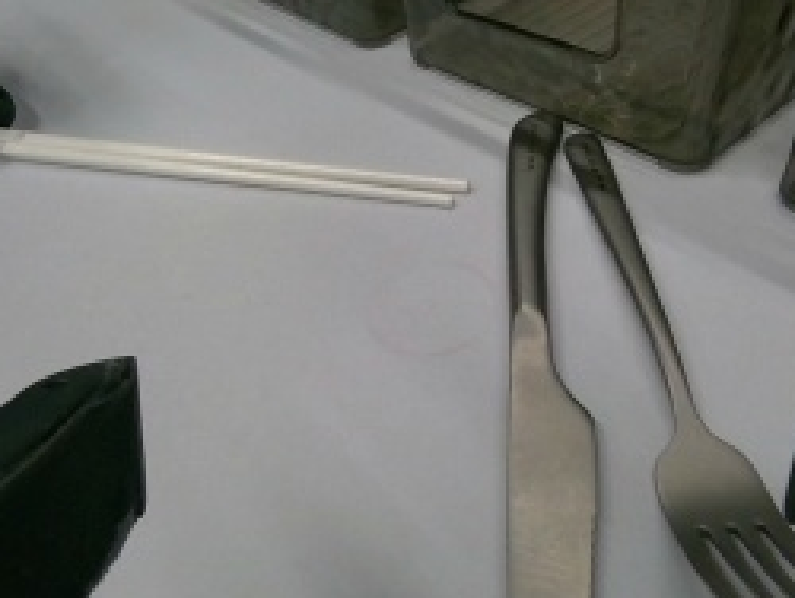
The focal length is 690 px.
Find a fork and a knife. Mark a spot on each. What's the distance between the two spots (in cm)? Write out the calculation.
Fork: at (723, 513), depth ≈ 15.0 cm
Knife: at (551, 440), depth ≈ 16.9 cm
Difference across the image ≈ 3.6 cm
Depth difference = 16.9 − 15.0 = 1.9 cm
Total distance = √(difference across the image² + depth difference²) = √(3.6² + 1.9²) = 4.1 cm
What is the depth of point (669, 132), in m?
0.226
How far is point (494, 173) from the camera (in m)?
0.247
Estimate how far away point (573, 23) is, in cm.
31.6
